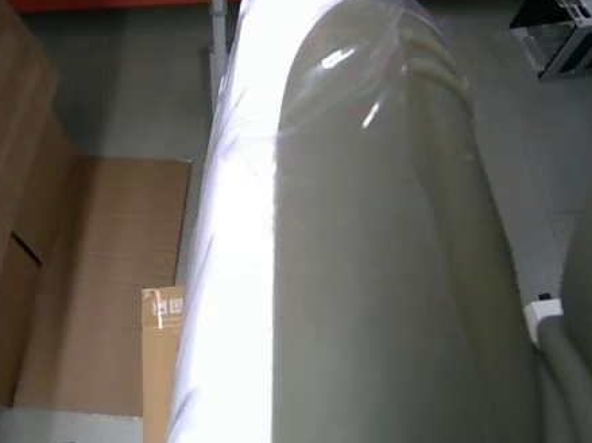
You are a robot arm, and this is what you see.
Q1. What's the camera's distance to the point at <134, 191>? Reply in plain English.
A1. From where the picture was taken, the point at <134, 191> is about 1.24m away.

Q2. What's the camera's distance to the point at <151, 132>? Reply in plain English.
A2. From where the picture was taken, the point at <151, 132> is about 1.33m away.

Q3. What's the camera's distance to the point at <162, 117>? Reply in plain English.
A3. From where the picture was taken, the point at <162, 117> is about 1.36m away.

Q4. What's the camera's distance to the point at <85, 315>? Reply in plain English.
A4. From where the picture was taken, the point at <85, 315> is about 1.11m away.

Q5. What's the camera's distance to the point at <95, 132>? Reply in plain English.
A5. From where the picture was taken, the point at <95, 132> is about 1.33m away.

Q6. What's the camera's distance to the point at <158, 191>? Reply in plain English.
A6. From where the picture was taken, the point at <158, 191> is about 1.25m away.

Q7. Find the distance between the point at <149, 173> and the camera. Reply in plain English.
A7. The point at <149, 173> sits 1.27m from the camera.

